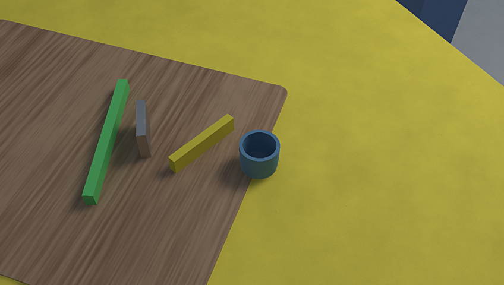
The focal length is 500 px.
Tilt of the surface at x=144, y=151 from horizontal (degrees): 90 deg
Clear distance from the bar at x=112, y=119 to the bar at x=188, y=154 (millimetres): 65 mm
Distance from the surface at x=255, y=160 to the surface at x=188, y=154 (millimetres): 73 mm
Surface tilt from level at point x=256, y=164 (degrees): 89 deg
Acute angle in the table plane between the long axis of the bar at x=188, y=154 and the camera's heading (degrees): 43 deg
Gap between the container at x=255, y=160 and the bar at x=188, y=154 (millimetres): 32 mm
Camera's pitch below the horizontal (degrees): 50 deg
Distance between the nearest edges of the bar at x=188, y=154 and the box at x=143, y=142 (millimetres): 26 mm
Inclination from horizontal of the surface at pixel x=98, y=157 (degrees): 0 deg
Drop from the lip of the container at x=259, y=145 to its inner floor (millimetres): 28 mm
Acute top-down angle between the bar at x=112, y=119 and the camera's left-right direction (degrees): 88 deg
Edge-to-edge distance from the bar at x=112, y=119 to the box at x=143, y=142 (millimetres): 23 mm
